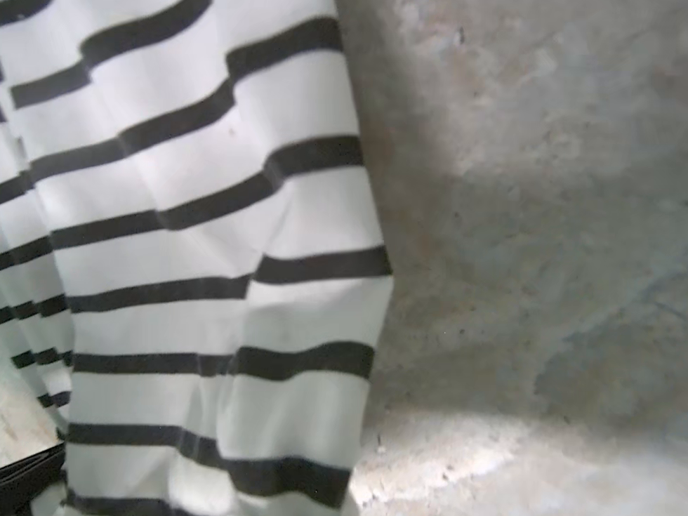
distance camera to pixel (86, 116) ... 111 mm
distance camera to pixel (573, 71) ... 80 mm
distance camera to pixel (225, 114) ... 96 mm
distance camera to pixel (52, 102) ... 112 mm
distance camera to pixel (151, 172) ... 105 mm
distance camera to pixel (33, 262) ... 145 mm
